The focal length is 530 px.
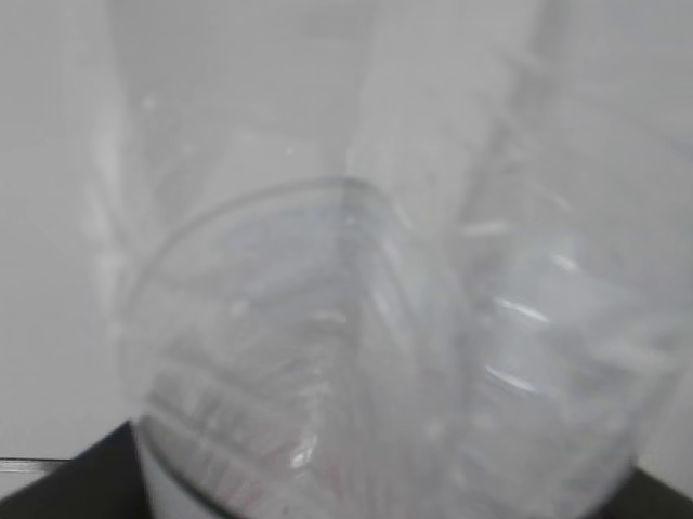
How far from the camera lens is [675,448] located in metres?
0.170

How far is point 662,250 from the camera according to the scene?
186 mm

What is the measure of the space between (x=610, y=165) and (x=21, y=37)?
0.237 metres

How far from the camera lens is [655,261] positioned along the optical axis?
18.8 cm

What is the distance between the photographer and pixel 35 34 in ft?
0.676

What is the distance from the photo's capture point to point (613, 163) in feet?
0.709

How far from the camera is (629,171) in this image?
0.207m

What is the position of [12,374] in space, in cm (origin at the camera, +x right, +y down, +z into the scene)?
(-14.4, 5.6, 22.9)

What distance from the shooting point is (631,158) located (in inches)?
8.12

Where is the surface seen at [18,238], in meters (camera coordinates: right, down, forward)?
(-0.138, -0.002, 0.223)

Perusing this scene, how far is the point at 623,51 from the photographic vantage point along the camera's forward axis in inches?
8.54

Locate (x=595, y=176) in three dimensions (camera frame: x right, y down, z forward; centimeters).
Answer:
(10.3, -2.9, 22.5)

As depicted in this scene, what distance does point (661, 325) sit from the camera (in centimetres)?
18.3
